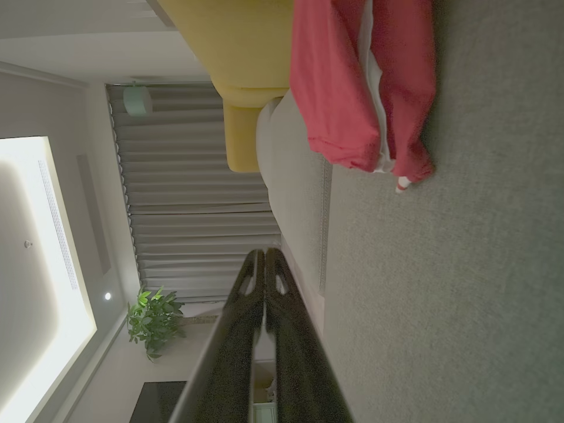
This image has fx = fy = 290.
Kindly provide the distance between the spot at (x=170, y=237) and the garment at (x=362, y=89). Somewhere around 402.9 centimeters.
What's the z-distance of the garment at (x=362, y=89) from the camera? That's 18.2 centimeters.
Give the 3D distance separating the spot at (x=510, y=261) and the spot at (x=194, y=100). About 373.9 centimeters, straight-line.
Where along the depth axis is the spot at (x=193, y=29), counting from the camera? The camera is 61.3 centimeters from the spot at (x=193, y=29).
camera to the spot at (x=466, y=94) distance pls The spot at (x=466, y=94) sits about 15.3 centimeters away.
